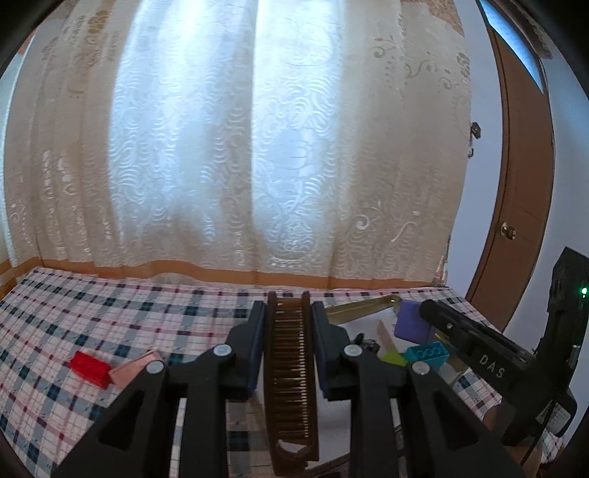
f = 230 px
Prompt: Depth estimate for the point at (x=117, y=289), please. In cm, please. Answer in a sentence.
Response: Relative to the camera, the point at (x=117, y=289) sits at a depth of 34.8 cm.

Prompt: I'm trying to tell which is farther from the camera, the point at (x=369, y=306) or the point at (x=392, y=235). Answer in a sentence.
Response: Between the point at (x=392, y=235) and the point at (x=369, y=306), the one that lies farther from the camera is the point at (x=392, y=235).

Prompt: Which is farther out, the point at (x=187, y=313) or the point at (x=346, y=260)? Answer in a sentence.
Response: Of the point at (x=187, y=313) and the point at (x=346, y=260), the one farther from the camera is the point at (x=346, y=260).

